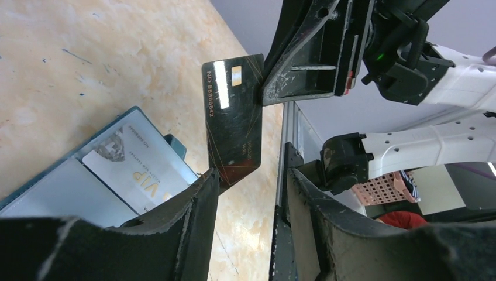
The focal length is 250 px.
**Question:** fingertips to the thin card at 233,74, forward component along the tool axis only?
**Answer:** 4.2 centimetres

**Question:** left shift needed to align gripper with the thin card at 233,74?
**Answer:** yep

